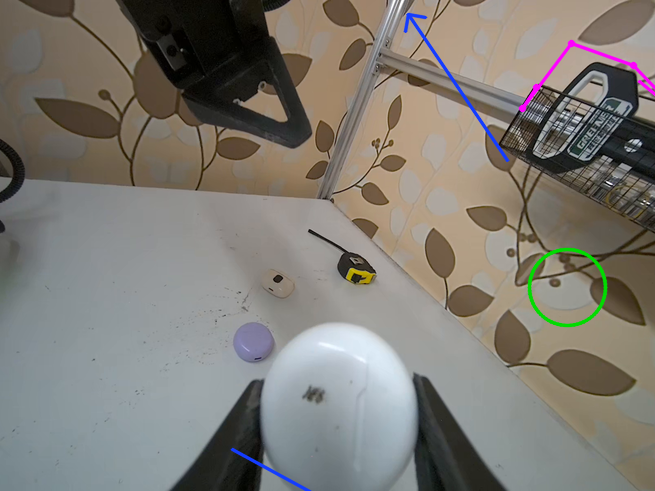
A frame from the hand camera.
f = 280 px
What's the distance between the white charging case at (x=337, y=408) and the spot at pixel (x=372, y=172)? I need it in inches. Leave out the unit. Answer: 31.4
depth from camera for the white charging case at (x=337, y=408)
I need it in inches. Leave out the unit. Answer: 3.1
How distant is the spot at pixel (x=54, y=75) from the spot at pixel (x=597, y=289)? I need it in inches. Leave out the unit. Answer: 38.5
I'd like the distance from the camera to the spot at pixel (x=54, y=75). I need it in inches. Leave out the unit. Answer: 18.0
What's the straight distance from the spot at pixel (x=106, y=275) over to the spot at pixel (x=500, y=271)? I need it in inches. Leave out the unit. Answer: 27.5
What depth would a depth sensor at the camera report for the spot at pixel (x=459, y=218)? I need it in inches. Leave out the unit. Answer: 25.2
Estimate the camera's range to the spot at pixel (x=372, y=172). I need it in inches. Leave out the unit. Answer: 32.4
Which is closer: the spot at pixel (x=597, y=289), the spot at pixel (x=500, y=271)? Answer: spot at pixel (x=597, y=289)
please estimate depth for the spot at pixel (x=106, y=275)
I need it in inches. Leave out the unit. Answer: 14.9
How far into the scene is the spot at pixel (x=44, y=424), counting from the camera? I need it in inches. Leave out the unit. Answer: 9.4
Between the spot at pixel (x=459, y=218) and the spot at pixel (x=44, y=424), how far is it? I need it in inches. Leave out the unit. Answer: 27.9
